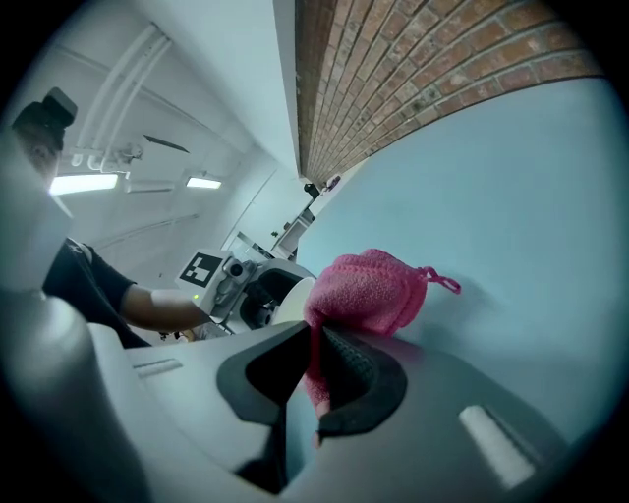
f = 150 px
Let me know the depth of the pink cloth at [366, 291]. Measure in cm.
9.6
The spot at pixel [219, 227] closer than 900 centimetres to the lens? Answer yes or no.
yes
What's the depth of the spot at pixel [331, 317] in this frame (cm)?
9.9
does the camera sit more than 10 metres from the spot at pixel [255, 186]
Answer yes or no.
no
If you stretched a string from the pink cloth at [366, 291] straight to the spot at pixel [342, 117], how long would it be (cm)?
106.4
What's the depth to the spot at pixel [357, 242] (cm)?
33.3
